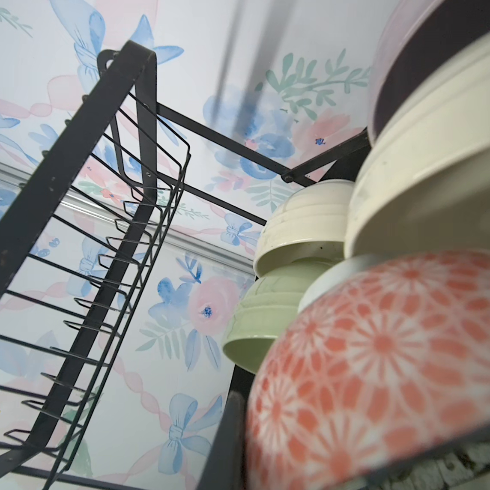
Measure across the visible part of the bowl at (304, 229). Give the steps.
Physical span ≈ 4.2 cm
Opposite edges: (296, 192), (310, 256)
Span in pixels = √((310 − 296)² + (256 − 192)²) = 66 px
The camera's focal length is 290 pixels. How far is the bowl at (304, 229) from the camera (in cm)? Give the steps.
Depth = focal length × physical span / span in pixels = 290 × 4.2 / 66 = 18.5 cm
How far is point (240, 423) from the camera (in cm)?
7.9
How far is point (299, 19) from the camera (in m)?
0.26
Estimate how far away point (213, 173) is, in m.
0.48
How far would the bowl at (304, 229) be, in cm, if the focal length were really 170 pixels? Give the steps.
Depth = focal length × physical span / span in pixels = 170 × 4.2 / 66 = 10.8 cm
